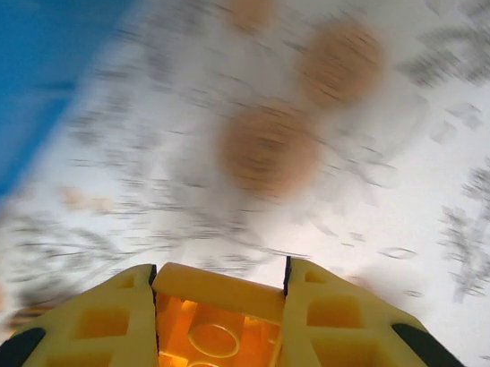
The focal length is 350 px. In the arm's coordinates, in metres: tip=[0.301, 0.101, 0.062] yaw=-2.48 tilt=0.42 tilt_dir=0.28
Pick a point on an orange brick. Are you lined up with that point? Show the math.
Orange brick: at (214, 331)
Going straight down, the gripper lands at: (267, 203)
Error right in the picture ≈ 0.005 m, after correcting for the viewing angle (in raw pixels, the point is left of the landing spot)
Error up in the picture ≈ 0.000 m
Picture right, in the arm's axes = (cos(yaw), sin(yaw)) = (cos(-2.48), sin(-2.48)) = (-0.789, -0.614)
Picture up, in the arm's axes = (-sin(yaw), cos(yaw)) = (0.614, -0.789)
Move = error right * picture right + error up * picture up = 0.005 * (-0.789, -0.614) + 0.000 * (0.614, -0.789) = (-0.004, -0.003) m
Target = tip + move = (0.301, 0.101) + (-0.004, -0.003) = (0.297, 0.098) m
Length of the move = sqrt((-0.004)^2 + (-0.003)^2) = 0.005 m
Lined up (within 0.02 m)? 0.005 < 0.02, so yes
